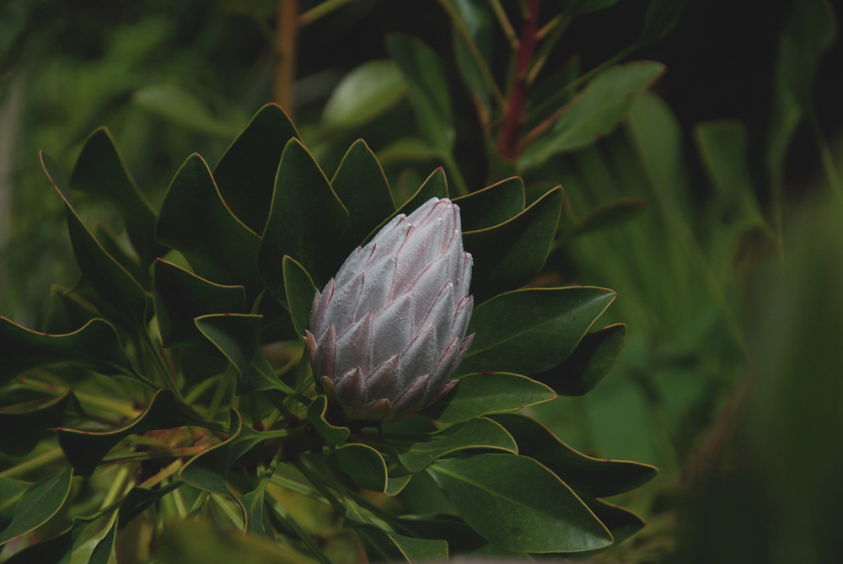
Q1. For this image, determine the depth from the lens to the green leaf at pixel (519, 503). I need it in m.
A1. 0.500 m.

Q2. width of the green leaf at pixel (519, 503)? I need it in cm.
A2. 4.5 cm.

